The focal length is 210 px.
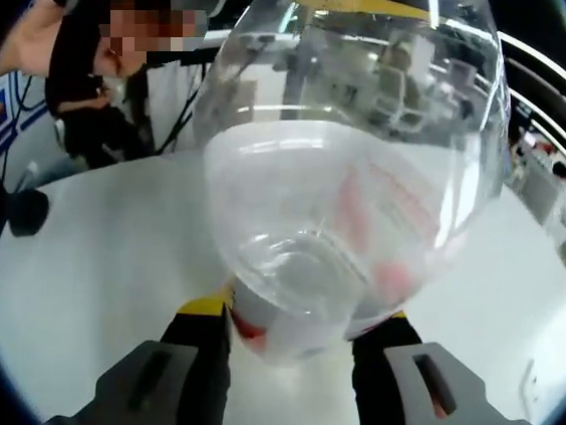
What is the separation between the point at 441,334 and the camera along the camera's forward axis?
0.113 metres

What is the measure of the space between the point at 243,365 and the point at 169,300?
63 millimetres

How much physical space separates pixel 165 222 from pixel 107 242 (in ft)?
0.195

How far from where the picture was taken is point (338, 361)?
104 millimetres

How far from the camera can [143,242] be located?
0.145 meters

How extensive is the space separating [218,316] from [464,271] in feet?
0.766

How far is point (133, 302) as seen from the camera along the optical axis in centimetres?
10.9

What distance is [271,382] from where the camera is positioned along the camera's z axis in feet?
0.301

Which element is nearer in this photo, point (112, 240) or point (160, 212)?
point (112, 240)

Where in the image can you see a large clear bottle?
[359, 141]

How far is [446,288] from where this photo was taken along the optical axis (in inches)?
5.68

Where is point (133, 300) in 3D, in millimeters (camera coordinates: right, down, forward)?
(-102, 61, 110)

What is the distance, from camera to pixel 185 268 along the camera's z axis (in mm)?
137

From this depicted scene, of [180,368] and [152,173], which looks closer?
[180,368]

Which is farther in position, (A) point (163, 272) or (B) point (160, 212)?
(B) point (160, 212)

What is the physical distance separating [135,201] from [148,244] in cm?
6.1

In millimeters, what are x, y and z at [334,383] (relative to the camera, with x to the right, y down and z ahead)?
(29, 101, 93)

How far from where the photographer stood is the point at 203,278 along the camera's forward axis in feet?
0.442
